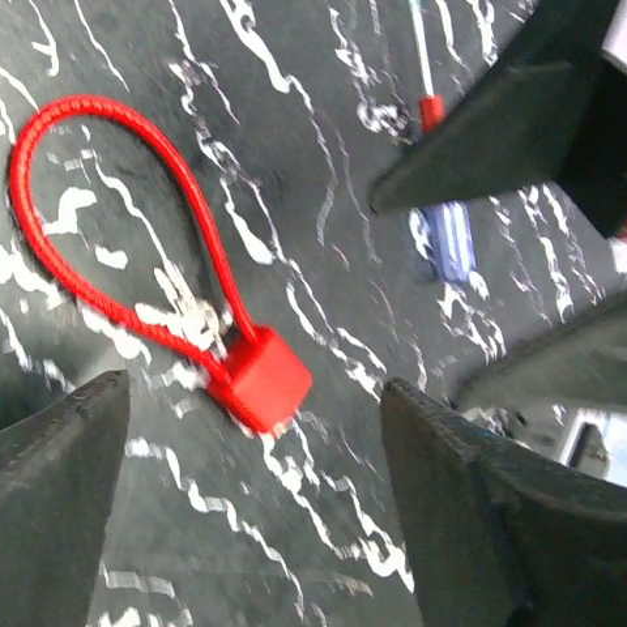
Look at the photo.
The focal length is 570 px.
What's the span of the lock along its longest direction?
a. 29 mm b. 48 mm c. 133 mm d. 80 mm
c
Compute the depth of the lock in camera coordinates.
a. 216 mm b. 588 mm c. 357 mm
a
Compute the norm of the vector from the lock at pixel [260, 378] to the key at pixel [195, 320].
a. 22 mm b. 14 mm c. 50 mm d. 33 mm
d
